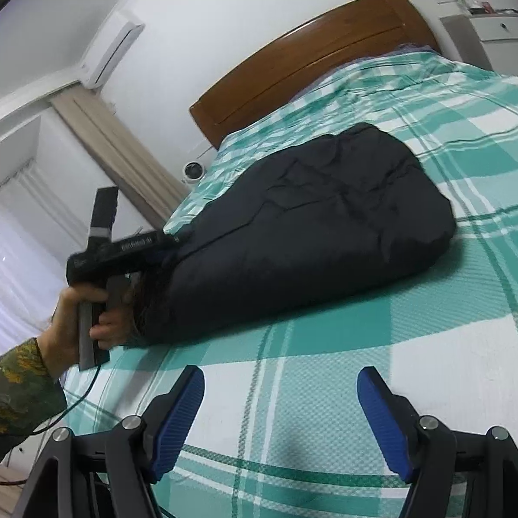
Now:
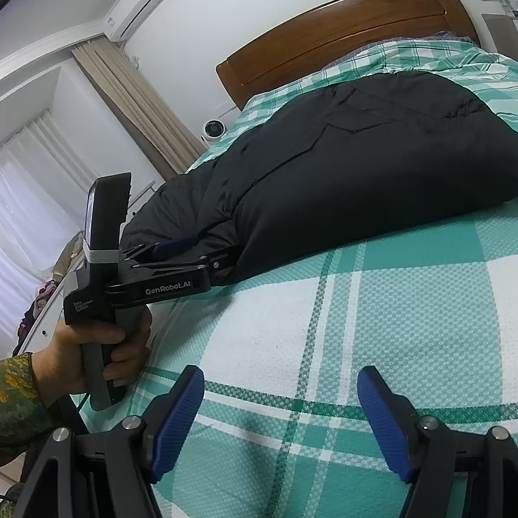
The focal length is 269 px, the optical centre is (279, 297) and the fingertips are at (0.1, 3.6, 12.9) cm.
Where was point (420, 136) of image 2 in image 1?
[344, 217]
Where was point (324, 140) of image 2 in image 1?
[260, 217]
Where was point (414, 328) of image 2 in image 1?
[319, 407]
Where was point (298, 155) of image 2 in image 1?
[237, 229]
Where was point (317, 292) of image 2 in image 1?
[253, 374]
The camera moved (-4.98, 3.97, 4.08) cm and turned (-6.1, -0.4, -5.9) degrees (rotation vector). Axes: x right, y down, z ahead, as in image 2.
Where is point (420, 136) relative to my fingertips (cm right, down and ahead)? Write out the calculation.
Same point in image 1: (344, 217)
Lens distortion: too large to triangulate
Estimated depth ≈ 13.8 cm
Right of the camera ≈ 9.5 cm
Down from the camera ≈ -10.8 cm
Offset = (right, down, depth) - fingertips = (9.5, -10.8, 13.8) - (0.1, 3.6, 12.9) = (9.4, -14.4, 0.9) cm
Between the fingers? no
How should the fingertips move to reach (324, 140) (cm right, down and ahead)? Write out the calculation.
Same point in image 1: (260, 217)
Lens distortion: too large to triangulate
Estimated depth ≈ 19.4 cm
Right of the camera ≈ 3.8 cm
Down from the camera ≈ -13.1 cm
Offset = (right, down, depth) - fingertips = (3.8, -13.1, 19.4) - (0.1, 3.6, 12.9) = (3.7, -16.7, 6.5) cm
Between the fingers? no
